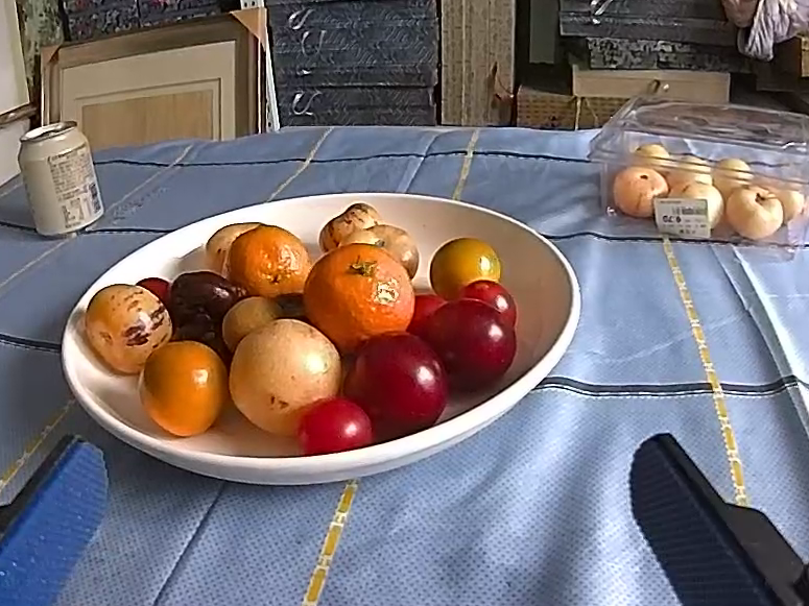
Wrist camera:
> How far would I have to move to get from the white bowl at column 534, row 270 to the can at column 53, row 158 in a straight line? (in cm) Roughly is fine.
Roughly 39 centimeters.
> From this vantage point, how far off is the white bowl? (in cm) Roughly is fine.
Roughly 33 centimeters.
> Quick check: width of the tangerine at column 361, row 294? (in cm) Roughly is fine.
Roughly 4 centimeters.
> the depth at the can? (in cm) Roughly is fine.
Roughly 48 centimeters.
